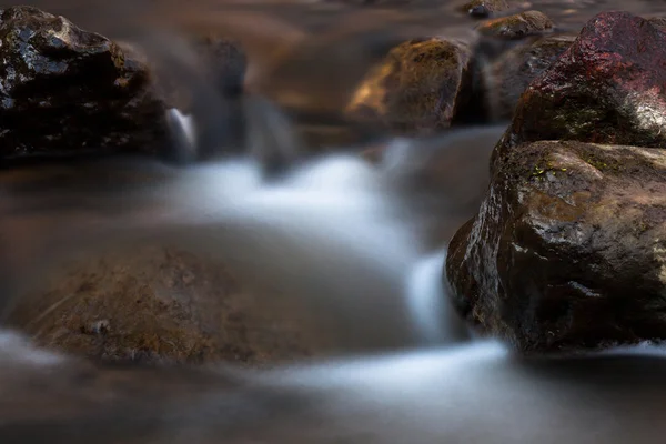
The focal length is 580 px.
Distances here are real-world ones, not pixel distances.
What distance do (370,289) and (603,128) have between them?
6.90 ft

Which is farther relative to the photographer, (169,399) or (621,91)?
(621,91)

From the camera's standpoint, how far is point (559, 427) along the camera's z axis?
9.26 ft

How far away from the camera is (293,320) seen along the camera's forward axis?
382cm

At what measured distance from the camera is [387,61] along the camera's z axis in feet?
23.7

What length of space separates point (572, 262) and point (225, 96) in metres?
5.06

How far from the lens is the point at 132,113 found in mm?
5840

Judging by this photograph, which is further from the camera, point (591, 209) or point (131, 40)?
point (131, 40)

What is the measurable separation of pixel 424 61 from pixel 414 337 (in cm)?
393

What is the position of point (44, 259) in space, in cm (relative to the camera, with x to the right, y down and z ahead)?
(-211, 27, 424)

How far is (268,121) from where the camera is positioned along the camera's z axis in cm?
677

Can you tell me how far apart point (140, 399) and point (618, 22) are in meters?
4.39

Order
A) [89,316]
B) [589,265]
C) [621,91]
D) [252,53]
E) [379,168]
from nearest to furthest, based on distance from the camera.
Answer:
1. [589,265]
2. [89,316]
3. [621,91]
4. [379,168]
5. [252,53]

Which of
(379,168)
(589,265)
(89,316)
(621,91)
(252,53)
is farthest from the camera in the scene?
(252,53)

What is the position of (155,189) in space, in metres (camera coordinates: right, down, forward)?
(-1.69, -0.31, 5.54)

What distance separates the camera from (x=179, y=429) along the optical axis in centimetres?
284

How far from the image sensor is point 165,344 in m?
3.38

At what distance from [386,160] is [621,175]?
315cm

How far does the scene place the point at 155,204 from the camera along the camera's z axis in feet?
17.2

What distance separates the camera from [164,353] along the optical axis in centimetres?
334

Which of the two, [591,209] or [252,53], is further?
[252,53]

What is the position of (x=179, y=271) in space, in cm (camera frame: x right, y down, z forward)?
(-106, 34, 402)

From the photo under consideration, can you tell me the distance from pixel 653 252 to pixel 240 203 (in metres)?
3.58
